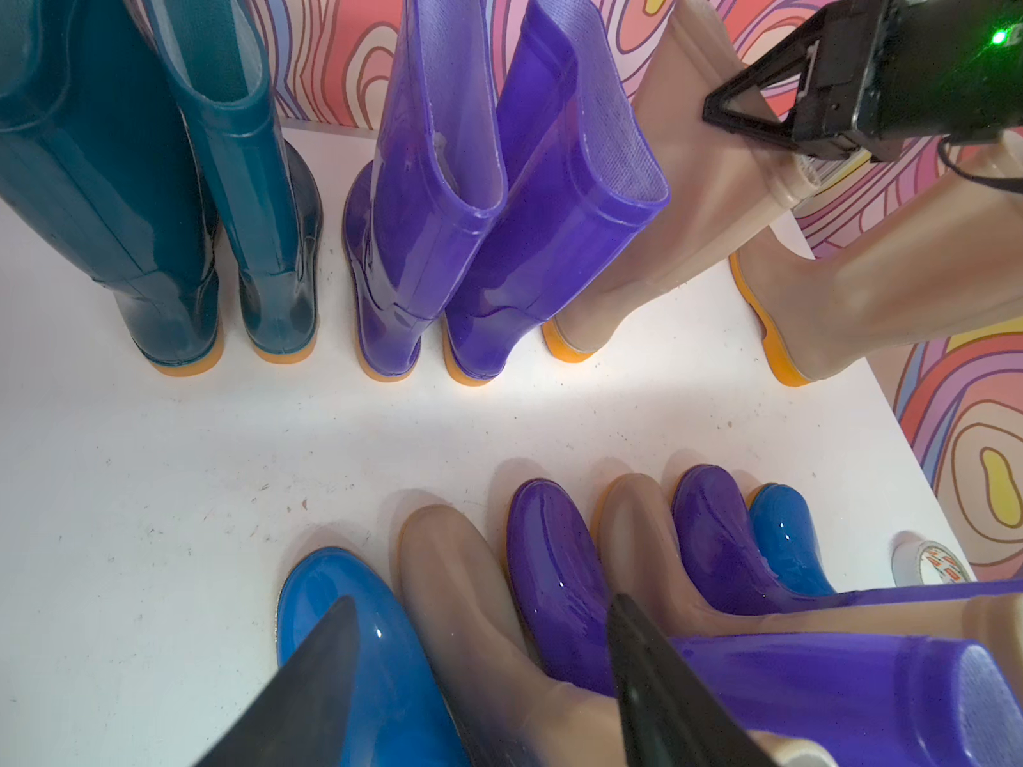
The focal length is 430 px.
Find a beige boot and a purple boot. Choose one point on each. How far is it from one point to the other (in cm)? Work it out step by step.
Beige boot: pixel (981, 257), depth ≈ 41.5 cm
Purple boot: pixel (426, 198), depth ≈ 19.1 cm
Difference in the image plane ≈ 51.0 cm
Depth difference = 41.5 − 19.1 = 22.4 cm
Distance = √(difference in the image plane² + depth difference²) = √(51.0² + 22.4²) = 55.7 cm
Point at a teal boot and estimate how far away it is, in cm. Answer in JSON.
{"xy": [34, 84], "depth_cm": 14.0}
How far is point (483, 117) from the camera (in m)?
0.197
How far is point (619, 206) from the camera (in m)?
0.207
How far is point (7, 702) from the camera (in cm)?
26.9
